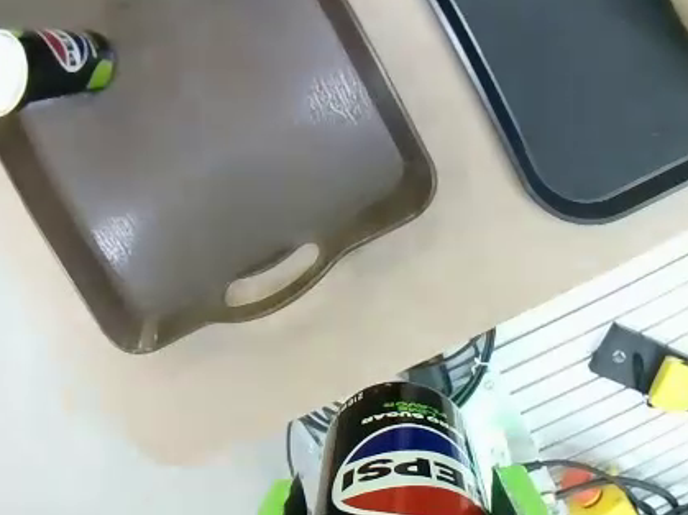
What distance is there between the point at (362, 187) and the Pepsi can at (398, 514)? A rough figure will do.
32 centimeters

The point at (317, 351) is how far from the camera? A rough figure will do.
46 centimeters

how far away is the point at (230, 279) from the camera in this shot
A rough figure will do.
45 centimeters

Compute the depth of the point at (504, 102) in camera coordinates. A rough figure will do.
39 centimeters

